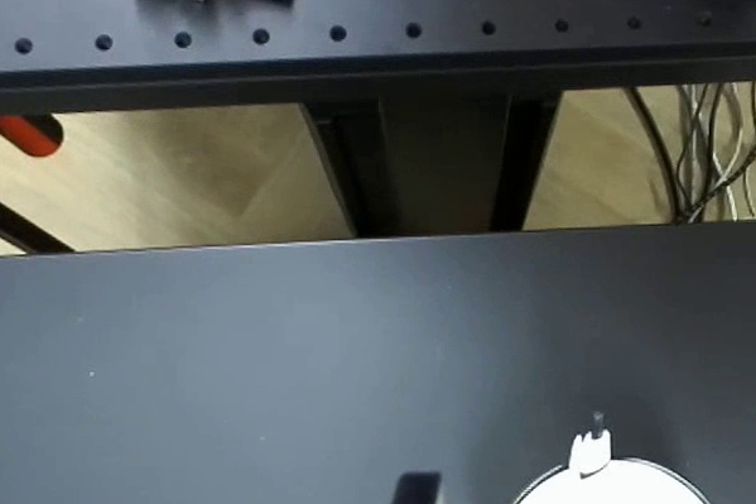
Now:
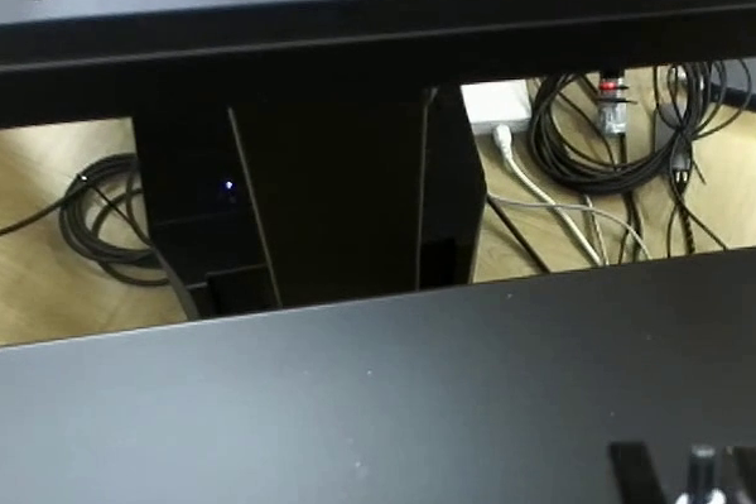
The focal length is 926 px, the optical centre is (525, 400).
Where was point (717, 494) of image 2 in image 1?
[606, 433]
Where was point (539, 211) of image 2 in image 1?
hidden
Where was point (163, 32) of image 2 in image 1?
[337, 66]
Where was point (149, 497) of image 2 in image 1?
[308, 355]
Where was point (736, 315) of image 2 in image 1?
[706, 272]
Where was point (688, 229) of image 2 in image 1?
out of view
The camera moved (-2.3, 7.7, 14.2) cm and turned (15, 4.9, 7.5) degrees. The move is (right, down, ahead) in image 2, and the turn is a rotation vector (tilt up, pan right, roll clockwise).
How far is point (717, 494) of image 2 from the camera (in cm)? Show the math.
Same point in image 1: (606, 433)
Lens distortion: small
Corrected for the turn = (606, 433) rotated by (-15, -4.9, -7.5) degrees = (548, 676)
Shift in y = 676 - 494 = 182 px
Pixels from centre = 676 - 400 = 276 px
Depth = (focal length * move down - pixels from centre * move ahead) / shift = (926 * 7.7 - 276 * 14.2) / 182 = (7130.2 - 3919.2) / 182 = 3211 / 182 = 17.6 cm
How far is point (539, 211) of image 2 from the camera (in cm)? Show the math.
Same point in image 1: hidden, so can't triangulate
Depth by eye ≈ 124.4 cm
